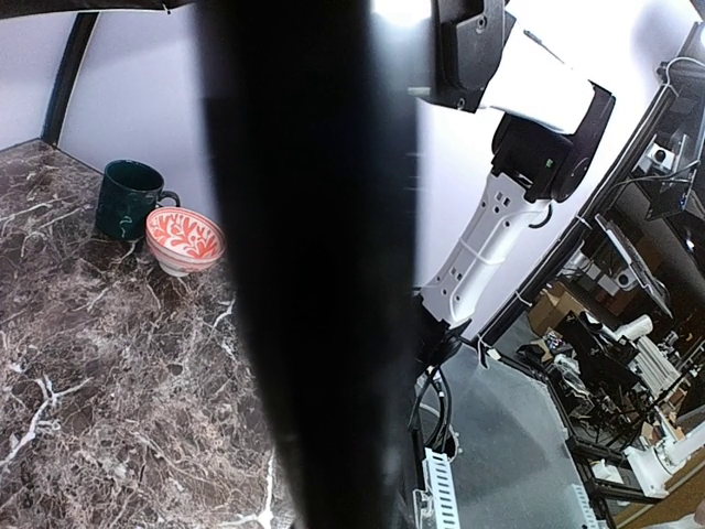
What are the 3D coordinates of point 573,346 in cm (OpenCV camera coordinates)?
(241.2, 84.2, 339.7)

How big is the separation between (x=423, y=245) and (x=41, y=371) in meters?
0.614

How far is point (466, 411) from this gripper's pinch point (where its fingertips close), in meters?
0.556

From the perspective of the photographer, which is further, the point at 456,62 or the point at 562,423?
the point at 562,423

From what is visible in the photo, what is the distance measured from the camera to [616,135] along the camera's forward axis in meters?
0.571

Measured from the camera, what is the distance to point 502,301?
0.746 meters

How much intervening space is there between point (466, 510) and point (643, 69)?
82.3 centimetres

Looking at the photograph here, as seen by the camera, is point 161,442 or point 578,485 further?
point 578,485

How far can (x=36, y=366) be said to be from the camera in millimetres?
262

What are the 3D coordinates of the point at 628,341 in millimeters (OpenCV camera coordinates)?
(3185, 836, 3329)

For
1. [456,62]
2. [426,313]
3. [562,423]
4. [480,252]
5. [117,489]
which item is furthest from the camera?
[562,423]

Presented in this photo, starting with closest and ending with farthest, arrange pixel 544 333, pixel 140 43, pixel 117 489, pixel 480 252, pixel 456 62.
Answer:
pixel 456 62 → pixel 117 489 → pixel 480 252 → pixel 140 43 → pixel 544 333

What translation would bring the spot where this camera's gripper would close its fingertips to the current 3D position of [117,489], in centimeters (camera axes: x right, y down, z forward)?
(-18.4, 12.5, 13.6)

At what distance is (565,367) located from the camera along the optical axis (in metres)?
3.046

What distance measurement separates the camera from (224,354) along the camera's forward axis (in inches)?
16.53

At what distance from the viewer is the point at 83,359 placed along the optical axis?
0.990 feet

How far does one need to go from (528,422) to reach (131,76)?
1000 mm

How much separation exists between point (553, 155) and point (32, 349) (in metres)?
0.521

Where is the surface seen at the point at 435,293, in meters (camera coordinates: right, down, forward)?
(0.109, 0.033, 0.437)

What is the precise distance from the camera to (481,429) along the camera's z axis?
1.821 feet

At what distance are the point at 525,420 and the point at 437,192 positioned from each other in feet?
1.574

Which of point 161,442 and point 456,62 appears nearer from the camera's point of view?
point 456,62

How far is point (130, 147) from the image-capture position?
24.22 inches

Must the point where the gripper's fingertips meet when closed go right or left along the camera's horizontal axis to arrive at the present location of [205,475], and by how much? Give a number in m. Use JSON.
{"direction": "left", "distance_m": 0.125}

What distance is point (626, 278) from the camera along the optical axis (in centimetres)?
64.6

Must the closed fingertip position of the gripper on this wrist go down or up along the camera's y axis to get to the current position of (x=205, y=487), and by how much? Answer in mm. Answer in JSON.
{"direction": "down", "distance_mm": 139}

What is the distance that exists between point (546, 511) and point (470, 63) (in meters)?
0.634
